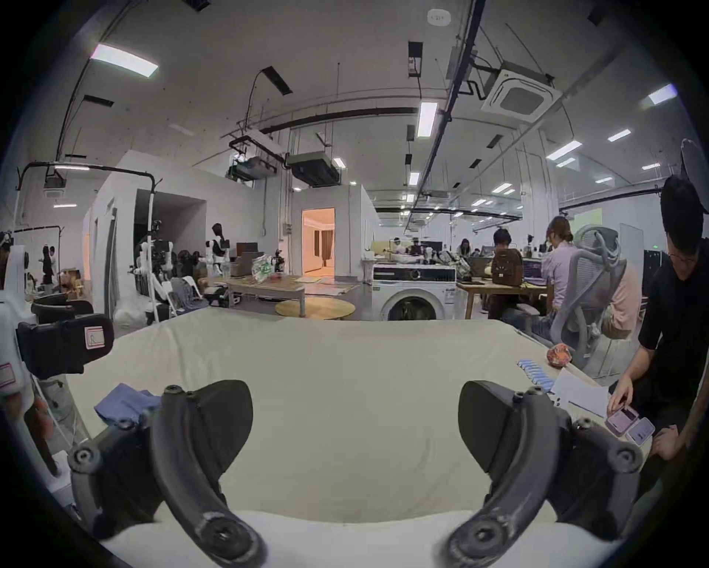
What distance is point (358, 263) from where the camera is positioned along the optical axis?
6386 mm

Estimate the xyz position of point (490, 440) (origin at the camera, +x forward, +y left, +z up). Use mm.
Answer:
(60, -58, -66)

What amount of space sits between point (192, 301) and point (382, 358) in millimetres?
2145

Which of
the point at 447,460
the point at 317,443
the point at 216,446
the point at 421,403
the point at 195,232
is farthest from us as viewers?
the point at 195,232

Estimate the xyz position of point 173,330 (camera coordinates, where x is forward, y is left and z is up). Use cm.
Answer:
(79.3, 92.0, -23.2)

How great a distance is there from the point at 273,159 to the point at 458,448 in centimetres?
711.6

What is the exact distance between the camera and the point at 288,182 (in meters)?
6.017

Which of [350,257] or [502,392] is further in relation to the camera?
[350,257]

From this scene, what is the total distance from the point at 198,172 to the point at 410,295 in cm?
529.7

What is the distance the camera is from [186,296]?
1763 millimetres

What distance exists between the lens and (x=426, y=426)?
0.370m

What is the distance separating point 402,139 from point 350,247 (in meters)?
4.374

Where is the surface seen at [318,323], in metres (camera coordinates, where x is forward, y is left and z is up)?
(1.097, 0.194, -0.208)

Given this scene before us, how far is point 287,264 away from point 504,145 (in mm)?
8712

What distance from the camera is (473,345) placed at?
0.758m

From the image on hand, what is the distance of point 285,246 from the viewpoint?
20.488 feet

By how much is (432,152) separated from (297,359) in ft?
18.933

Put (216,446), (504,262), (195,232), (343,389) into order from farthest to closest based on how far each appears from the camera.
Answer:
(195,232) > (504,262) > (343,389) > (216,446)

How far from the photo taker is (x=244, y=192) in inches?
202.60

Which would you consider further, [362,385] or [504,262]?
[504,262]

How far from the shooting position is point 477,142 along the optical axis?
5602mm

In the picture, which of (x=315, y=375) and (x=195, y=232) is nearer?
(x=315, y=375)

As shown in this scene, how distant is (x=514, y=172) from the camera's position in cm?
501.0
